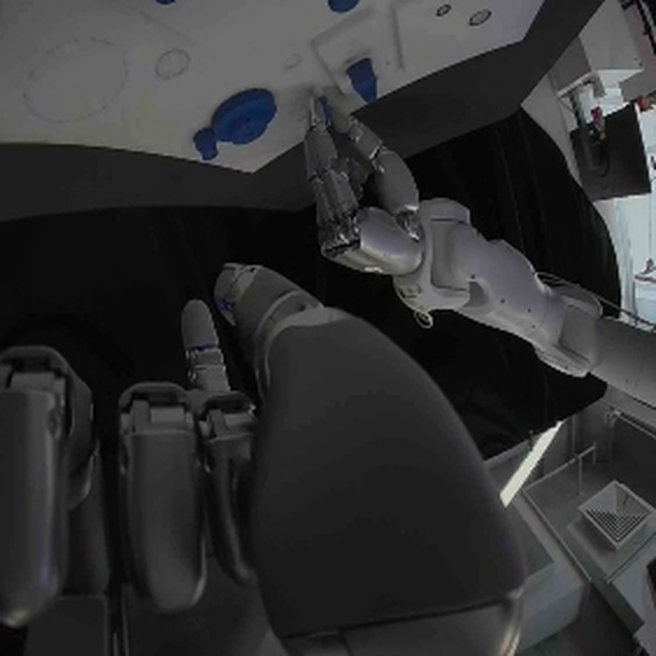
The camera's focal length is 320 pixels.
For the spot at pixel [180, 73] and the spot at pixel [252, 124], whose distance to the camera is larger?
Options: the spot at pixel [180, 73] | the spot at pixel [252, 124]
the spot at pixel [252, 124]
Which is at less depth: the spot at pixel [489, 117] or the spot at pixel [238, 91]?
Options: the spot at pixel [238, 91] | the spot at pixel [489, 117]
the spot at pixel [238, 91]
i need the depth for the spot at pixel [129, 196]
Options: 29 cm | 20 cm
29 cm
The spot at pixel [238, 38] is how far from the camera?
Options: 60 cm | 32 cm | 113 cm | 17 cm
17 cm
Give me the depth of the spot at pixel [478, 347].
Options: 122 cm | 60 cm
122 cm
